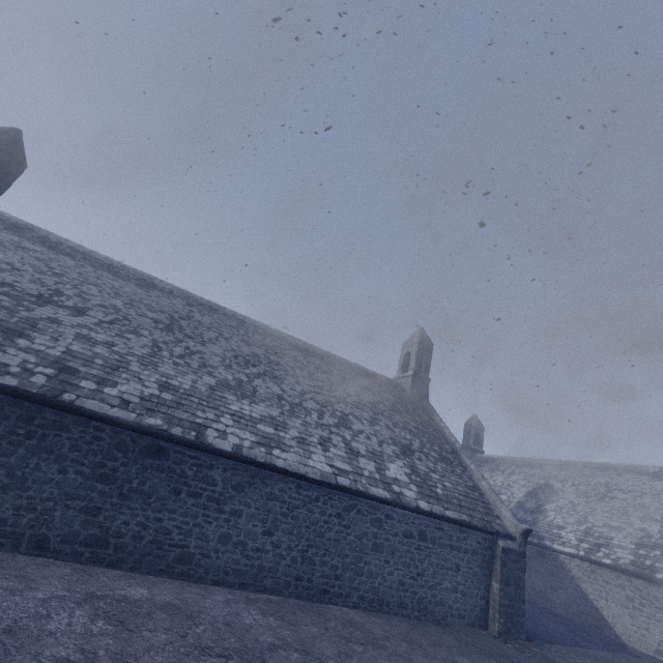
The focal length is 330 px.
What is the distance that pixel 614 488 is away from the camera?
817 inches

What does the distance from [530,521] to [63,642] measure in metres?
24.4

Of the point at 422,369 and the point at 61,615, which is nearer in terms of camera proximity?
the point at 61,615

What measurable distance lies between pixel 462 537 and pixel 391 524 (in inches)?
115

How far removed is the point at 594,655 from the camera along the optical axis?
37.3 feet

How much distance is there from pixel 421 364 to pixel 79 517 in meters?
17.2

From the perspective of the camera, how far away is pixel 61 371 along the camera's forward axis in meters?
8.11

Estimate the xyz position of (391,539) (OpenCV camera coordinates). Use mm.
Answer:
(1802, 6285, 10031)

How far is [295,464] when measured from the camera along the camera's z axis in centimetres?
941

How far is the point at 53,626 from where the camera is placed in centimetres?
477

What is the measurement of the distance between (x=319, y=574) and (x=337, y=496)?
1.93 meters

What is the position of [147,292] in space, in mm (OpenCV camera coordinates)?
(-7800, -1648, 14062)

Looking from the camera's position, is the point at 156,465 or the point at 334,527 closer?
the point at 156,465

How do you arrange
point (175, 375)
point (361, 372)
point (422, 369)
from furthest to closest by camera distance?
point (422, 369), point (361, 372), point (175, 375)

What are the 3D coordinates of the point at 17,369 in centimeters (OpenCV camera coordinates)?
(-715, 86, 754)

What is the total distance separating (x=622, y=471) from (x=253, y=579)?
83.7 ft

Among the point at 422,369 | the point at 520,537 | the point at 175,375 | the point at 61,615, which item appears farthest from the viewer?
the point at 422,369

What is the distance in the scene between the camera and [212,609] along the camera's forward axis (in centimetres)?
666

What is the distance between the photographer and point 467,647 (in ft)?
28.3

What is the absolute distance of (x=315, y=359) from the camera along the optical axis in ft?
54.0

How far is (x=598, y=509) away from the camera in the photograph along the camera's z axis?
1958 centimetres

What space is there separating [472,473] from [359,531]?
689 centimetres

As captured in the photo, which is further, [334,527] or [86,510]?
[334,527]
